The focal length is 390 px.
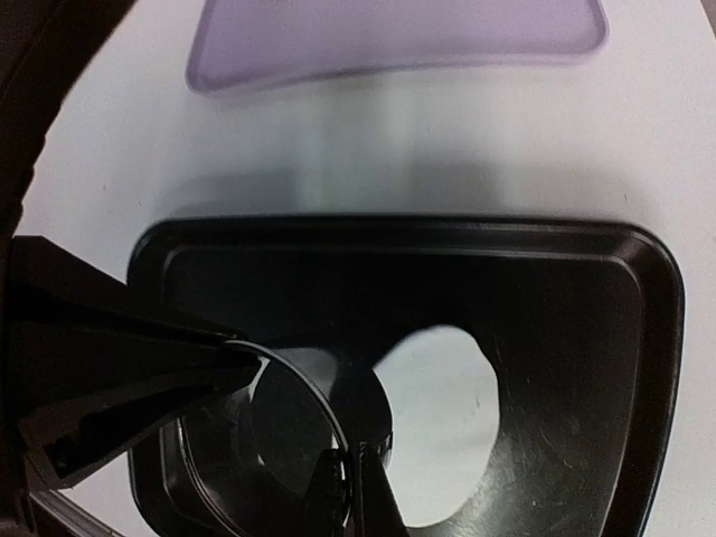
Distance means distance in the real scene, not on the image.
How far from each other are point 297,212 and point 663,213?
22.0 cm

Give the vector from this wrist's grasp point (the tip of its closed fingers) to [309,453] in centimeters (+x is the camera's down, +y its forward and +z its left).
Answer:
(1.8, 4.0, 1.5)

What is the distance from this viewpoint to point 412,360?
0.201 m

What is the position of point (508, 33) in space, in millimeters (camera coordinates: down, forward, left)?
(-149, 197, -100)

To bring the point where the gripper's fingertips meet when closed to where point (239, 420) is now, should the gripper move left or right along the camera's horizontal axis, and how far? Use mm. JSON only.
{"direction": "left", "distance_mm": 43}

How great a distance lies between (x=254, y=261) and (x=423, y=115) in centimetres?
13.7

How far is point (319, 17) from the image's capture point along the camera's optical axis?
24.0cm

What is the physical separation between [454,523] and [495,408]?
7.6 cm

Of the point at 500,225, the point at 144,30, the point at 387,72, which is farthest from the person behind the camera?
the point at 144,30

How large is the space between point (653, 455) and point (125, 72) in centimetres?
51.4

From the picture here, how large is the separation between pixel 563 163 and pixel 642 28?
0.131 metres

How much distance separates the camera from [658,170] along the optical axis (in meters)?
0.168

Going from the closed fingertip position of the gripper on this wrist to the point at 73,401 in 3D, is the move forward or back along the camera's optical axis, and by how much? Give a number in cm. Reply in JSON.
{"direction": "back", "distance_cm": 3.1}

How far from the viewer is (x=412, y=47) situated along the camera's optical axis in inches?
8.46

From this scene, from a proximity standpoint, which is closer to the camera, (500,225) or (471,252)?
(500,225)

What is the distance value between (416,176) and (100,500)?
0.407 m

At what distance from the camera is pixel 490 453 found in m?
0.184

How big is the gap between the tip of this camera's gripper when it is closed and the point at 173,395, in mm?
56

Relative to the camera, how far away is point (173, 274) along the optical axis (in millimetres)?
259

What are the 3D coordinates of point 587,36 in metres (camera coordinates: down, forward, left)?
(-0.146, 0.179, -0.149)

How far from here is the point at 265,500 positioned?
129 millimetres

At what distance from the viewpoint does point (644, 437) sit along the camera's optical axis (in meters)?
0.151

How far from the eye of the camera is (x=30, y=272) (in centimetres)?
7.1

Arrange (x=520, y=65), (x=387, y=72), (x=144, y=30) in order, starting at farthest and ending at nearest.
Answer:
1. (x=144, y=30)
2. (x=387, y=72)
3. (x=520, y=65)

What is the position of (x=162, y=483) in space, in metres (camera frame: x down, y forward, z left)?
(0.171, 0.249, 0.149)

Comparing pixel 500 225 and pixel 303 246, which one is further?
pixel 303 246

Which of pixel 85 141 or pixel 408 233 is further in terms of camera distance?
pixel 85 141
